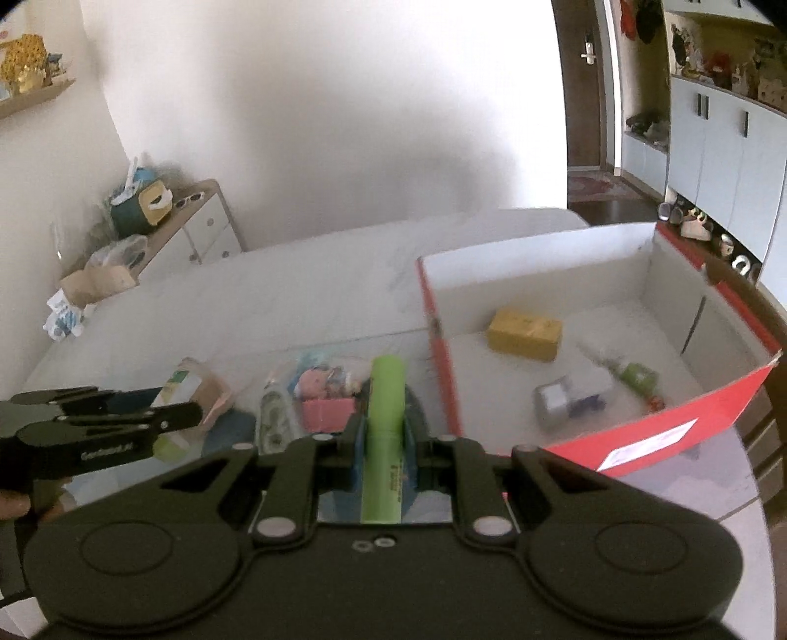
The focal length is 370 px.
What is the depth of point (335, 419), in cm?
33.2
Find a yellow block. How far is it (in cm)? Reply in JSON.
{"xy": [524, 333], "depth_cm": 33.4}
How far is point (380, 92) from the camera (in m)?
0.982
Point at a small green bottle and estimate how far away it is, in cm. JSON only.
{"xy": [635, 377], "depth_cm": 28.1}
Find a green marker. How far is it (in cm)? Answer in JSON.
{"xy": [386, 433], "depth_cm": 13.2}
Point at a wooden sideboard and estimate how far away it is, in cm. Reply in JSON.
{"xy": [187, 222], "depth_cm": 97.0}
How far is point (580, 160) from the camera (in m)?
2.459
